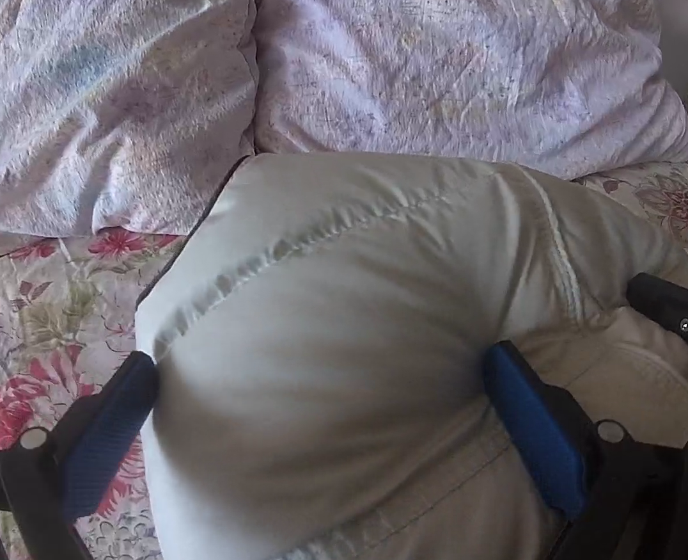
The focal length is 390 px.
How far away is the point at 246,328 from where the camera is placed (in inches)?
4.06

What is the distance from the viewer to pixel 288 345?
0.326 ft

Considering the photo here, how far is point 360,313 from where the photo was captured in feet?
0.338

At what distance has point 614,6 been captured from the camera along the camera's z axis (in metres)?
0.284

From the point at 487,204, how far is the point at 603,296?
0.203 feet

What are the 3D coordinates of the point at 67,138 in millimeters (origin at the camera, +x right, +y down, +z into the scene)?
(-211, -104, 230)

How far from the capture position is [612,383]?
0.337 feet

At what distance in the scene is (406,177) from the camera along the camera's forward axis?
0.401 feet

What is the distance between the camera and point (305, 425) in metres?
0.091

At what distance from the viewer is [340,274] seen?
0.349ft

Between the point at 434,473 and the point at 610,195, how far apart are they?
35.8cm

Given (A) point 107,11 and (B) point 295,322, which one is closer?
(B) point 295,322

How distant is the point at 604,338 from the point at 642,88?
1.235 feet

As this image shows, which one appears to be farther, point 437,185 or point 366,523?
point 437,185

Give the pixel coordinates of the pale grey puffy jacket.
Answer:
(376,340)

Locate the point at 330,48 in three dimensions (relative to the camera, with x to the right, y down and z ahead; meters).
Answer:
(-0.009, -0.183, 0.274)
